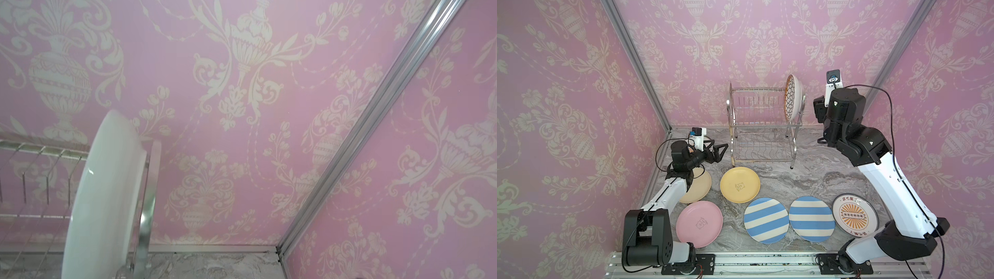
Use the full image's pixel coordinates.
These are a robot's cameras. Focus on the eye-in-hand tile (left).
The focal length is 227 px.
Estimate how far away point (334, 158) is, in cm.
62.2
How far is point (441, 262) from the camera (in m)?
0.398
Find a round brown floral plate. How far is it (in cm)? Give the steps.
Location: (104, 211)
Opposite edges: (72, 207), (133, 220)
Apparent span = sqrt((133 - 72)**2 + (220 - 207)**2) = 62 px
Actual span ~ 5.4 cm
Depth = focal length * actual span / apparent span = 227 * 5.4 / 62 = 19.8 cm
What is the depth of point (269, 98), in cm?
47.8
